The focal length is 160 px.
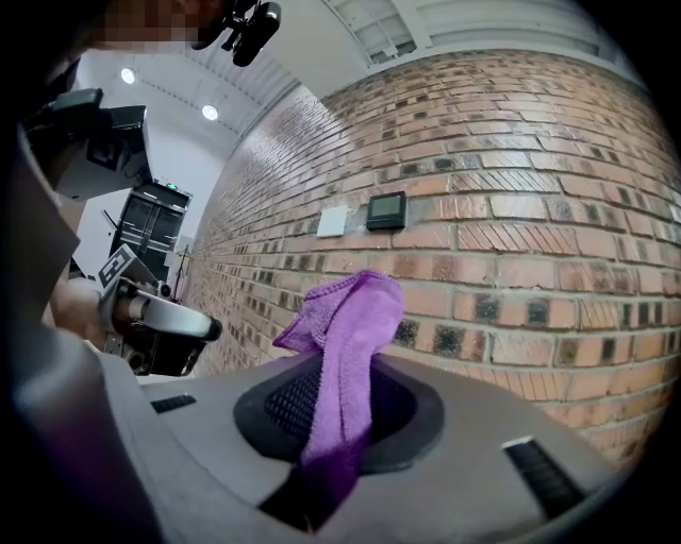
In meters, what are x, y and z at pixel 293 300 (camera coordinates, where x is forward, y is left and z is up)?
(0.473, 0.146, -0.092)

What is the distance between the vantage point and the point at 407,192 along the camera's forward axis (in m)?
0.33

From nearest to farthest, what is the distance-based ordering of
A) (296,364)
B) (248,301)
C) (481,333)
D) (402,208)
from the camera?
(296,364)
(481,333)
(402,208)
(248,301)

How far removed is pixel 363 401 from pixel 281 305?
0.48 m

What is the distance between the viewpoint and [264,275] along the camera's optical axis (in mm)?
609

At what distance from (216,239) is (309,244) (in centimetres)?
153.6

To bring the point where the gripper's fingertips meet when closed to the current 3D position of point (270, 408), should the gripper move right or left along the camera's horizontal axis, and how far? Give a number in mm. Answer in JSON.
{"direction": "left", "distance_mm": 23}

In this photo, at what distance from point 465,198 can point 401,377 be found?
0.34 meters

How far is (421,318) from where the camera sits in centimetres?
26.1

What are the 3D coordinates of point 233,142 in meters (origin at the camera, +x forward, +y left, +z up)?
(3.952, 3.622, 4.298)

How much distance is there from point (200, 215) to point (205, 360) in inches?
200.40

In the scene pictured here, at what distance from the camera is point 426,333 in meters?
0.25

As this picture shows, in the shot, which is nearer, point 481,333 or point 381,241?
point 481,333

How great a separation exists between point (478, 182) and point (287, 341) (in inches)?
16.38

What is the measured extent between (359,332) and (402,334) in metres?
0.22

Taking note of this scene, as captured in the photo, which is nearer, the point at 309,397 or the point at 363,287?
the point at 309,397

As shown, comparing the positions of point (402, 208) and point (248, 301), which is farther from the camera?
point (248, 301)

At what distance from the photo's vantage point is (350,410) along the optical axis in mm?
72

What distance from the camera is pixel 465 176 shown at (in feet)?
0.84

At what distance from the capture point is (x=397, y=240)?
12.68 inches

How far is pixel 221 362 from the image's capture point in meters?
0.76

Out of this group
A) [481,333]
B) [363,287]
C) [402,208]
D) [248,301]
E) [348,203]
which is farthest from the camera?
[248,301]

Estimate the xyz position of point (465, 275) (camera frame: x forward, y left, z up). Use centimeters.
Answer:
(23.3, -21.1, -1.0)

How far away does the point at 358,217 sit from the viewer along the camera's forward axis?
39.7cm

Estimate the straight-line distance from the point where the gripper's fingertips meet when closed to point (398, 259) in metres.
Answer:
0.25

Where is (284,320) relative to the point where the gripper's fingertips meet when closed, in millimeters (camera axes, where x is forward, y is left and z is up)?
(371, 170, -106)

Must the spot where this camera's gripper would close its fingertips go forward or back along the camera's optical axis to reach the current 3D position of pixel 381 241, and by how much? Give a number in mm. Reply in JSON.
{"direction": "forward", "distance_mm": 237}
